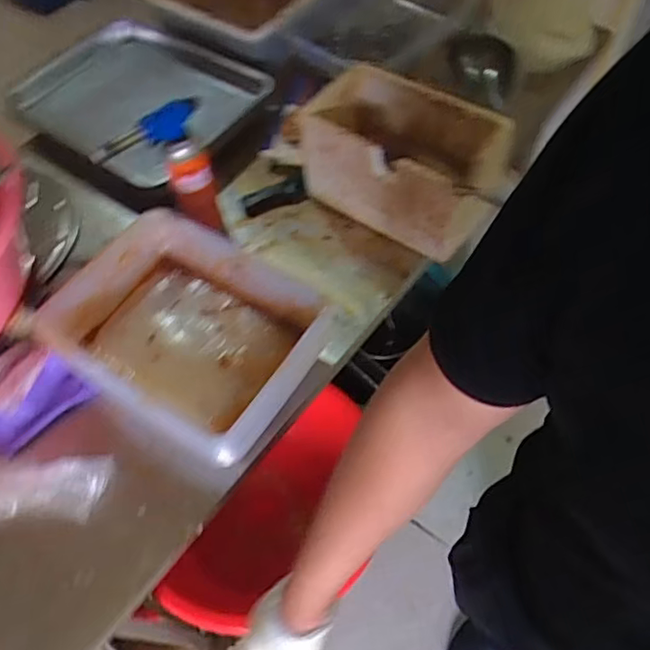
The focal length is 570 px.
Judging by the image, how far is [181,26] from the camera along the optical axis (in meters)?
1.287

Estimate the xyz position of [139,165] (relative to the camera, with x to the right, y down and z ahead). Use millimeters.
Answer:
(-326, -280, 1005)

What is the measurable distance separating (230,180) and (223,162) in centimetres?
3.5

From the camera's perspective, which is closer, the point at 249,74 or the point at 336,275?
the point at 336,275

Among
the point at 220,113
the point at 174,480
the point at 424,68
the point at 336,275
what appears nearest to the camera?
the point at 174,480

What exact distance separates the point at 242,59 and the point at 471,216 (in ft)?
2.272

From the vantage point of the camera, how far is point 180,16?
126.1 centimetres

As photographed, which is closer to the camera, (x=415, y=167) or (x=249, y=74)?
(x=415, y=167)

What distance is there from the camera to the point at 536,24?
3.512 ft

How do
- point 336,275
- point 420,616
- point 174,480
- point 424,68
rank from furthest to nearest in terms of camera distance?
point 420,616 > point 424,68 > point 336,275 > point 174,480

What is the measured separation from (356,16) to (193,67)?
0.382 m

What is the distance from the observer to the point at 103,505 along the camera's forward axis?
0.735 metres

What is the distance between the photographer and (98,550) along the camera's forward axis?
28.04 inches

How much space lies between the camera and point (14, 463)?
0.773 m

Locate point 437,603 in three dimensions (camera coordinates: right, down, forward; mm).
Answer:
(273, 680, 1398)

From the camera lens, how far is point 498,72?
1.007 metres

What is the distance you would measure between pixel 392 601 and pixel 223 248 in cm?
100.7

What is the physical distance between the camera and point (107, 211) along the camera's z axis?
108.5 centimetres

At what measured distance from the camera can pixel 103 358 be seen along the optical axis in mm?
780

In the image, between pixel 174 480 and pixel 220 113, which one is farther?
pixel 220 113

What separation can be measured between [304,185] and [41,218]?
543 millimetres

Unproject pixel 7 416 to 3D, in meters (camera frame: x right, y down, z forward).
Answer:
(-0.437, 0.126, 0.789)

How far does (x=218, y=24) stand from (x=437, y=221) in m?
0.740
